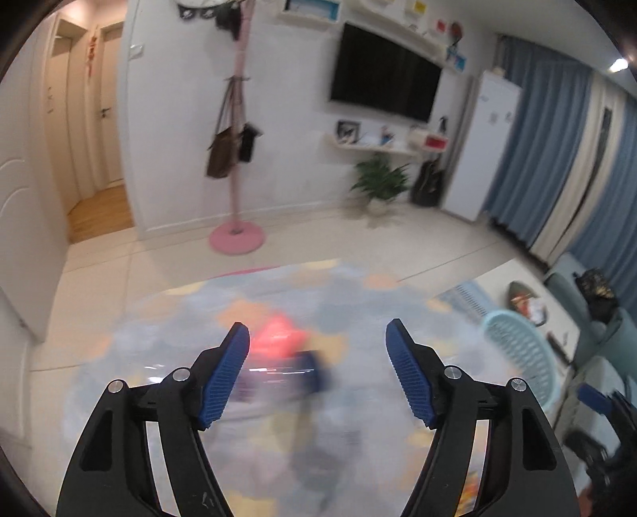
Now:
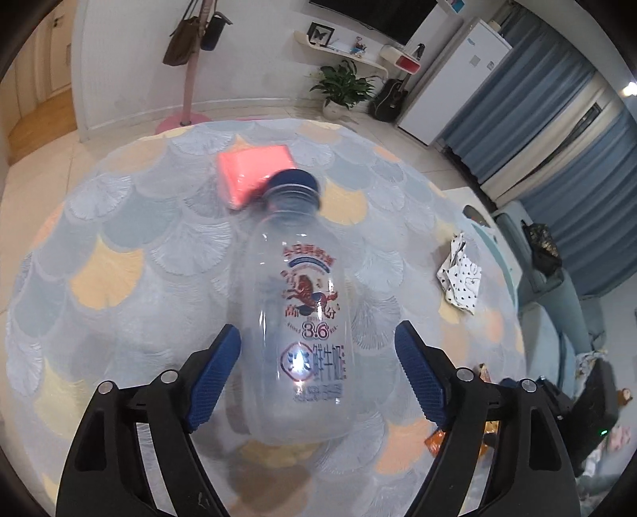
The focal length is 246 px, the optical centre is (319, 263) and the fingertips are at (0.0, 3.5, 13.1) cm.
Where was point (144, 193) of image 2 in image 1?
[170, 342]
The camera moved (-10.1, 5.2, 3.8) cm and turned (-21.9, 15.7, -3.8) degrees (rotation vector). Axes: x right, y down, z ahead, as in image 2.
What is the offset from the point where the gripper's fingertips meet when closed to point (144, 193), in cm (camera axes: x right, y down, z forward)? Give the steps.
Match in image 1: (170, 342)
Lens distortion: too large to triangulate
Depth by eye ≈ 13.2 cm
Right of the camera ≈ -12.0 cm
Down from the camera ≈ -4.8 cm
Offset = (right, down, depth) - fingertips = (-12.0, -4.8, 13.2) - (0.0, 3.5, 13.1) = (-12.0, -8.3, 0.1) cm
If I closed now, would that point be between the fingertips? no
